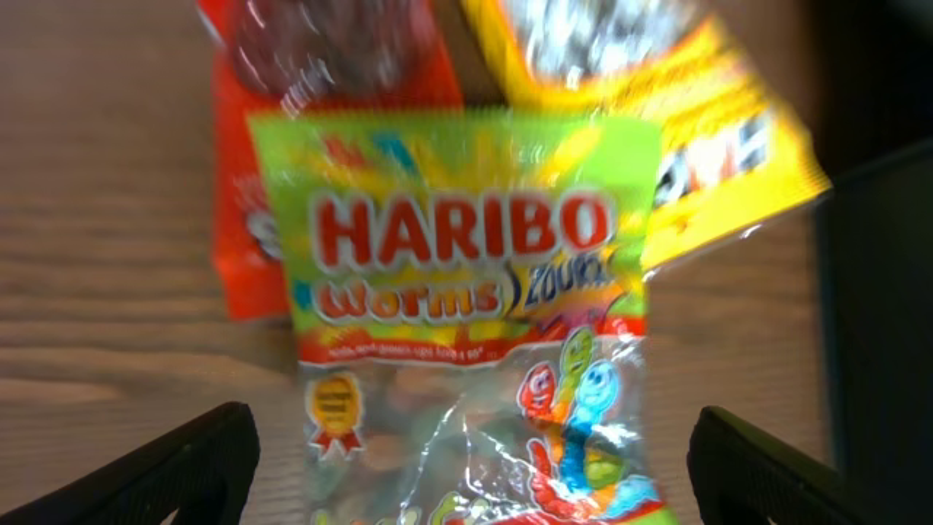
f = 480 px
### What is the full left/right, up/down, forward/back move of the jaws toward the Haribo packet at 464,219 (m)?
0.00 m to the left; 0.01 m up; 0.08 m forward

